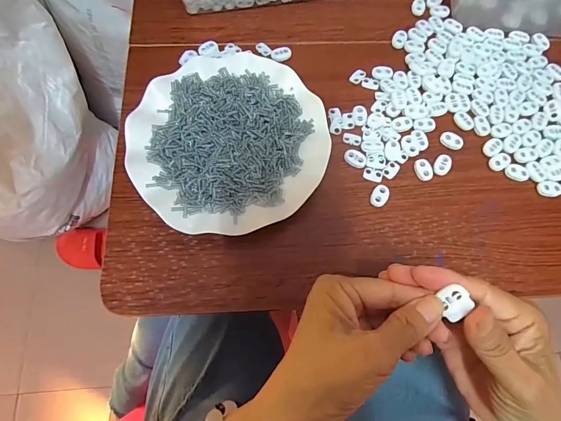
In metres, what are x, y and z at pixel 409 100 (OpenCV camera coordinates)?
(0.134, -0.115, 0.361)

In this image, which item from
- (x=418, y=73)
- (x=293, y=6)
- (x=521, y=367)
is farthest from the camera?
(x=293, y=6)

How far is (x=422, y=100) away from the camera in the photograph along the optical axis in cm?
36.4

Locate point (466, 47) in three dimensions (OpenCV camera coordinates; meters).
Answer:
(0.208, -0.183, 0.389)

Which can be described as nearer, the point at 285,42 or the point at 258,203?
the point at 258,203

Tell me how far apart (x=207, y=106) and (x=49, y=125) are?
44.6cm

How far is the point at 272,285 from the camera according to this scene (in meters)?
0.306

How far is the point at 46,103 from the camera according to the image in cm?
62.0

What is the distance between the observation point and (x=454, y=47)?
387 millimetres

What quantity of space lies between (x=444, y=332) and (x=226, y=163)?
0.224 metres

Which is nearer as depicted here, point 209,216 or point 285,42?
point 209,216

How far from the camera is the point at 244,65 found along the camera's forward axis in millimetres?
357

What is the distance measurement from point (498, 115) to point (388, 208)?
159 millimetres

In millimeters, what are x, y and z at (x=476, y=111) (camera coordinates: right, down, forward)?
(206, -104, 364)

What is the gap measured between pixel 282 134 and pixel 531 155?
250 millimetres

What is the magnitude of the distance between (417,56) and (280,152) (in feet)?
0.650

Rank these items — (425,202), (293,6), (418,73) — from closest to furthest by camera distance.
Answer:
(425,202) → (418,73) → (293,6)

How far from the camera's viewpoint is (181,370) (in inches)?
15.62

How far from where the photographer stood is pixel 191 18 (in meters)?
0.398

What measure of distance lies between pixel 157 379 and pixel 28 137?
46.7cm

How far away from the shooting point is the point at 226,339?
0.416 m

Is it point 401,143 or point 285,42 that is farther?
point 285,42

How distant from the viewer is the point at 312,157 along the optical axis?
327 millimetres
